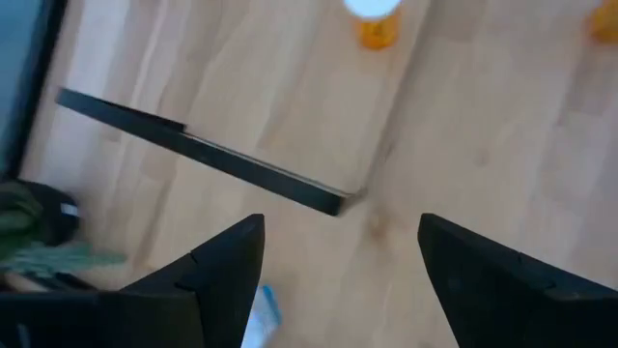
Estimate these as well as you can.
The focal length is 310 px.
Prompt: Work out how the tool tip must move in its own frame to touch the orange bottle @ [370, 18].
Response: right: 3.3 cm; up: 8.7 cm; forward: 16.0 cm

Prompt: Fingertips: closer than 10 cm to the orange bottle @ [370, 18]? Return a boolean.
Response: false

